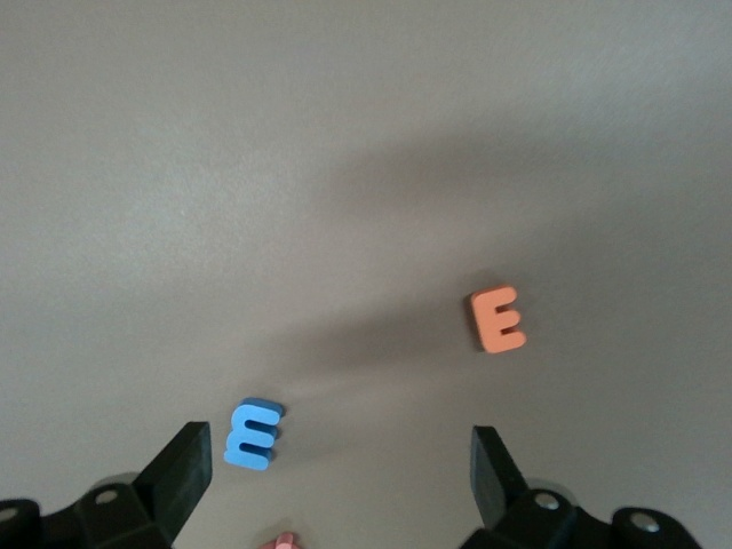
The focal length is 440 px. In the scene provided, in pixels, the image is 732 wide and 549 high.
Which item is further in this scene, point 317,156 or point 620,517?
point 317,156

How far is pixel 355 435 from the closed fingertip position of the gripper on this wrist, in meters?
0.079

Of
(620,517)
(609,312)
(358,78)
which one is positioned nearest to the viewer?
(620,517)

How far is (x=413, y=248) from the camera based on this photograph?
0.220 meters

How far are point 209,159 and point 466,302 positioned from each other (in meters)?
0.144

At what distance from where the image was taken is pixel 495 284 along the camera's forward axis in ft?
0.732

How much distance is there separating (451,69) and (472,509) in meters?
0.233

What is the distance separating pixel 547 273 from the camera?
22.2 cm

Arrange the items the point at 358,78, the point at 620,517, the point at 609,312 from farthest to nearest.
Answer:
the point at 609,312
the point at 358,78
the point at 620,517

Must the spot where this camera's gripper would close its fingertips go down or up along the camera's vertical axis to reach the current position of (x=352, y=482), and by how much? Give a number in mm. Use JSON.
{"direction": "down", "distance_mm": 51}

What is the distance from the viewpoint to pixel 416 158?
211mm

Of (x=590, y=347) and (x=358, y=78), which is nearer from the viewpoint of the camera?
(x=358, y=78)

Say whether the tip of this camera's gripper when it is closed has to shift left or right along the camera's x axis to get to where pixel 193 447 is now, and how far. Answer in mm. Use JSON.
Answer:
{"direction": "left", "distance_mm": 44}

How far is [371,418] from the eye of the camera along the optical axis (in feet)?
0.780

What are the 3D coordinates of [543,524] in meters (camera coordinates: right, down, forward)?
(0.038, 0.054, 0.096)

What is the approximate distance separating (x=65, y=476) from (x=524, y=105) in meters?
0.310

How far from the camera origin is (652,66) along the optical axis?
0.203 m

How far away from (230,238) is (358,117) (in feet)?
0.280

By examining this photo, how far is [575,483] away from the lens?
0.246 metres

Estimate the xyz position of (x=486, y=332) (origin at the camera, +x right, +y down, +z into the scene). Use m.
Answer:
(0.058, 0.026, 0.219)

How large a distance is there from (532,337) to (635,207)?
0.266 feet

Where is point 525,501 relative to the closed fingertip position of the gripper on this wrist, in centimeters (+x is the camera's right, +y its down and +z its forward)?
(4.8, -0.9, -5.9)

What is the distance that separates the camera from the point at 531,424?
238 millimetres

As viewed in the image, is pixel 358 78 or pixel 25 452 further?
pixel 25 452

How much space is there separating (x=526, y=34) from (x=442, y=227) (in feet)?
0.310

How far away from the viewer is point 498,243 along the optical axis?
0.718 ft

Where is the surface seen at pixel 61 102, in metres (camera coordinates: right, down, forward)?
(-0.144, -0.083, 0.205)
